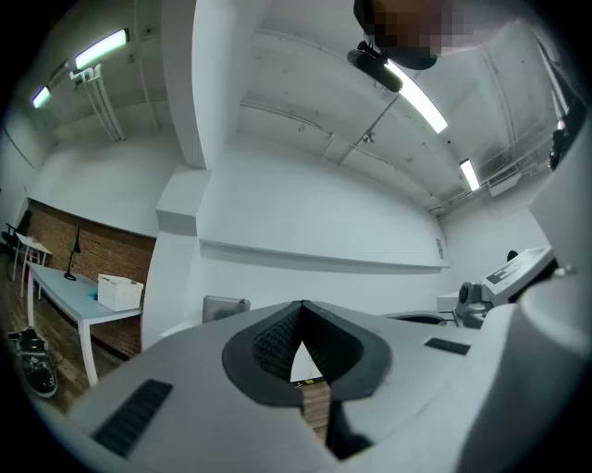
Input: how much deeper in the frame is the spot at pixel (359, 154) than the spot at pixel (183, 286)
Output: 97.5 cm
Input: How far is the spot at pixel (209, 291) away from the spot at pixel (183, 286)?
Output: 26.0 cm
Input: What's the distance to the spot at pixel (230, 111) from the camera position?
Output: 115.8 cm
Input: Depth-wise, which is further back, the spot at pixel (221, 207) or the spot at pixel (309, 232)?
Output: the spot at pixel (309, 232)
